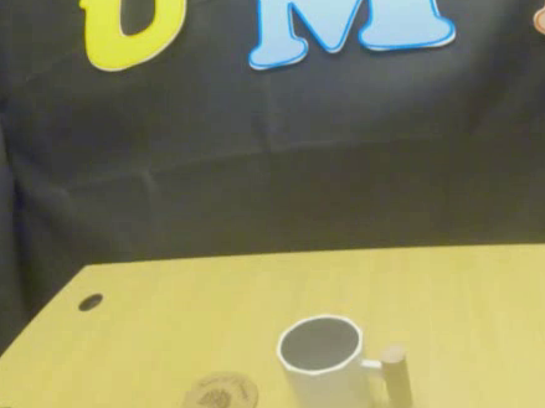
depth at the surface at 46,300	95 cm
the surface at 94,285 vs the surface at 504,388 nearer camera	the surface at 504,388
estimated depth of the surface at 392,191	66 cm
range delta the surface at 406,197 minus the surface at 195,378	23 cm
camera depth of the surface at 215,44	71 cm
